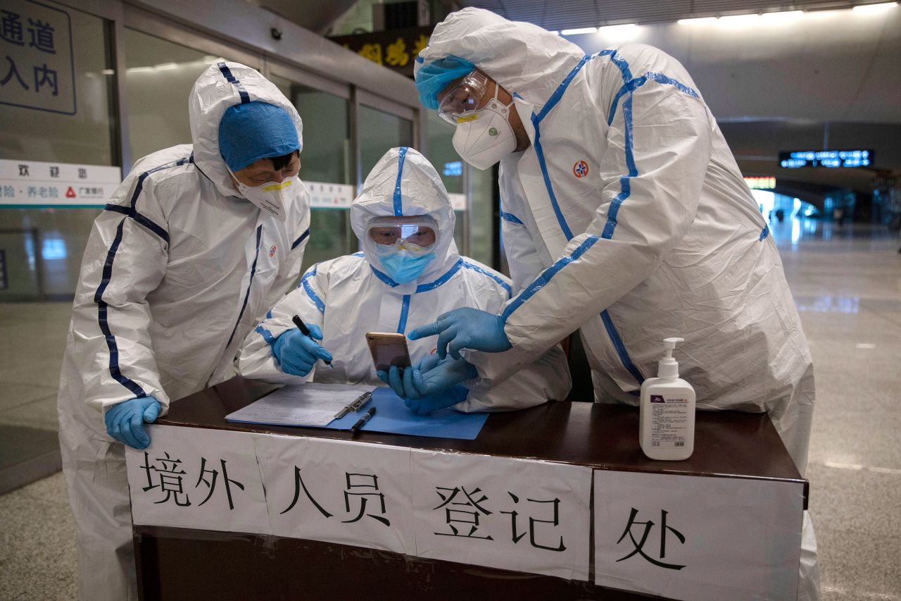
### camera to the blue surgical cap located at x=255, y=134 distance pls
Somewhere near 1.67 metres.

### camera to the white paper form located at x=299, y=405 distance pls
Somewhere near 1.57 metres.

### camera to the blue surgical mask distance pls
Somewhere near 1.79 metres.

